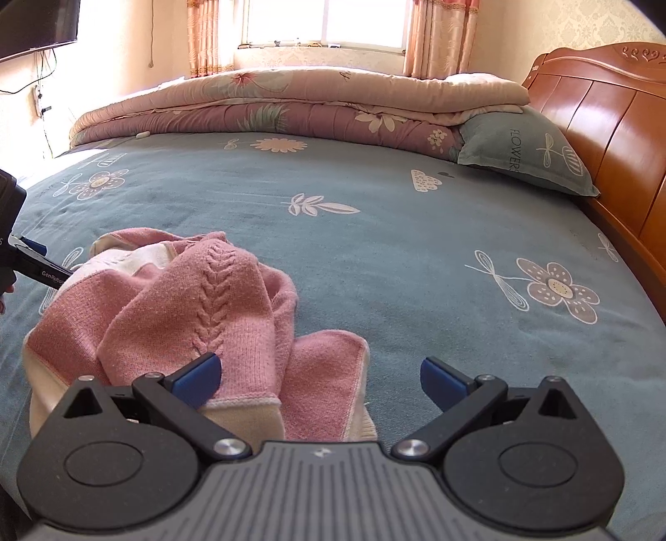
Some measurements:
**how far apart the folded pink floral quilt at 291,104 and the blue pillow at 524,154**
689 mm

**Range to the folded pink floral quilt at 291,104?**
834 mm

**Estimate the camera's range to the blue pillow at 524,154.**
623 mm

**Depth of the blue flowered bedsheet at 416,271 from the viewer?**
369 mm

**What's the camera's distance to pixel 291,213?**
466 mm

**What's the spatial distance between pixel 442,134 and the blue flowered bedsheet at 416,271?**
629 mm

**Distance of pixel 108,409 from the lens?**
60 mm

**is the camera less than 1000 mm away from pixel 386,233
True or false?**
true

